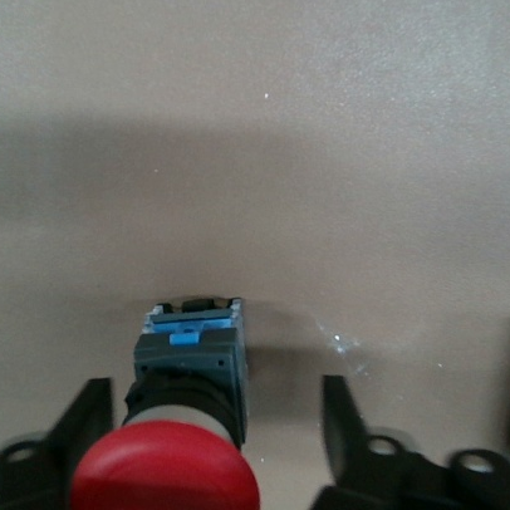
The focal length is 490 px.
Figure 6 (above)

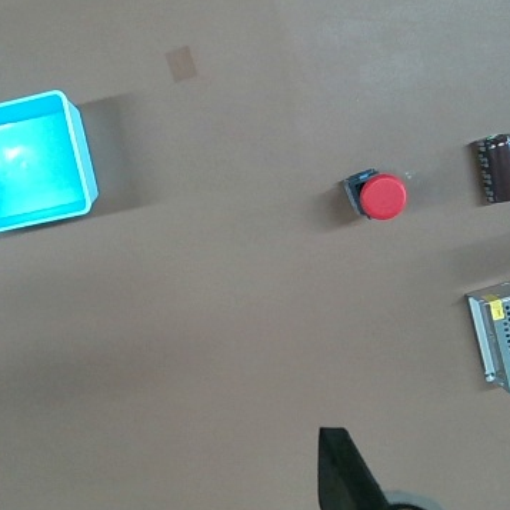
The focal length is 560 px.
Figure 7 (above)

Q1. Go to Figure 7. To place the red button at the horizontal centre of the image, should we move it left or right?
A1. left

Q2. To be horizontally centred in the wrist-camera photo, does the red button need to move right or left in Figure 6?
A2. right

